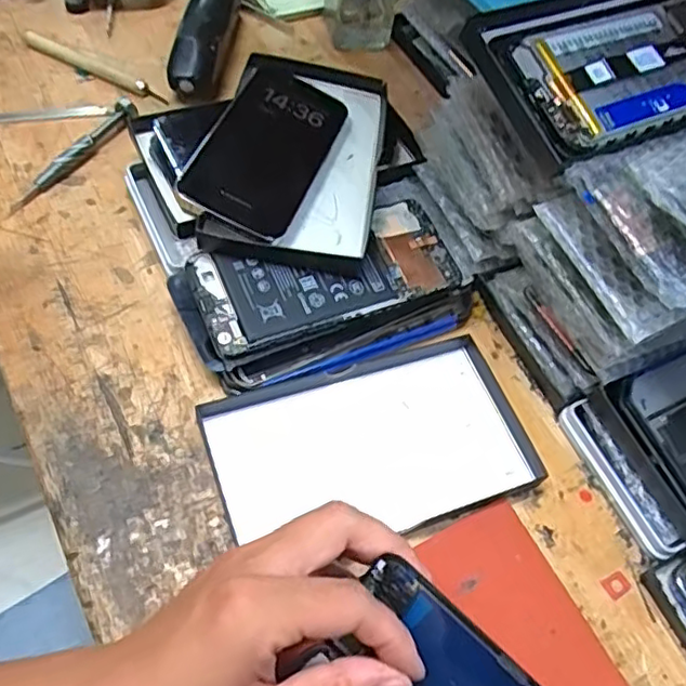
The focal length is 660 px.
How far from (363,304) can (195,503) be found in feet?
0.49

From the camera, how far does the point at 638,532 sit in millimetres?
380

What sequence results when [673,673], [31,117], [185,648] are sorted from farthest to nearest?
[31,117], [673,673], [185,648]

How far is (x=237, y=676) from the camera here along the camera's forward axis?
0.25m

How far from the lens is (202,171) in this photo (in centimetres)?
39.6

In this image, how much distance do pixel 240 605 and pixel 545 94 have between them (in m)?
0.28

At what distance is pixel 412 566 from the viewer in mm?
280

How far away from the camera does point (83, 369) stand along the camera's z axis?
0.38m

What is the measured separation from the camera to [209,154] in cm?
40.2

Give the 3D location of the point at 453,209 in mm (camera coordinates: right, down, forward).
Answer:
(74, -89, 443)

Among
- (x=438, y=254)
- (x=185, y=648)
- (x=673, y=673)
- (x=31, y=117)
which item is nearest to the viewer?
(x=185, y=648)

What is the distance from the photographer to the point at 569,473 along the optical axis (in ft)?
1.30

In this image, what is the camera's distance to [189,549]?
1.119 ft

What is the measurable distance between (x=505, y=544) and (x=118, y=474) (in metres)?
0.21

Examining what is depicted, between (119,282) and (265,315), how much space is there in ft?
0.34

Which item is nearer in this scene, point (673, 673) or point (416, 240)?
point (673, 673)

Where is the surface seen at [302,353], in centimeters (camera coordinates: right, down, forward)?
(-2.4, 0.6, 39.7)

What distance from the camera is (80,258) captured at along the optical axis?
0.42 metres

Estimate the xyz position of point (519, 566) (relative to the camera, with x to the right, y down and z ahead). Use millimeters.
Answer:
(95, 120, 355)

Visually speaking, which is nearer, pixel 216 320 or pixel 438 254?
pixel 216 320

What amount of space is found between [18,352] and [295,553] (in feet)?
0.70

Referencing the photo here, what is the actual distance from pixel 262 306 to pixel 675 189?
0.722ft

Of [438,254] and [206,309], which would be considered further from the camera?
[438,254]
